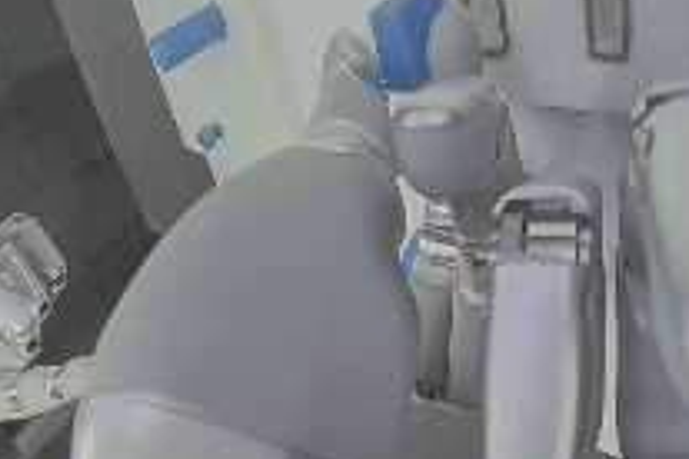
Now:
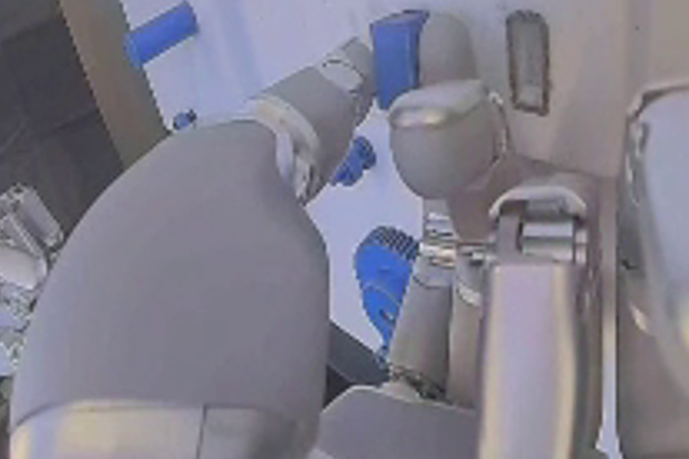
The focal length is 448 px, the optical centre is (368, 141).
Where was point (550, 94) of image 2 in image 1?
[631, 39]
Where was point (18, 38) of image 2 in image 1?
[26, 81]
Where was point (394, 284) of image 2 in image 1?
hidden
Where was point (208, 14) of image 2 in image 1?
[237, 15]
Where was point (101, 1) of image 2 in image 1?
[115, 24]
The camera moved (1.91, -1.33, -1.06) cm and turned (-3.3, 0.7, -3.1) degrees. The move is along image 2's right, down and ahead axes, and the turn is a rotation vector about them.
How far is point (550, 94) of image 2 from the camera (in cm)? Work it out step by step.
Match in image 1: (631, 39)
Lens distortion: too large to triangulate
Depth ≈ 11.5 cm
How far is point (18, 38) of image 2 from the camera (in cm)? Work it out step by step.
Match in image 1: (26, 81)
Lens distortion: too large to triangulate
Depth ≈ 80.5 cm
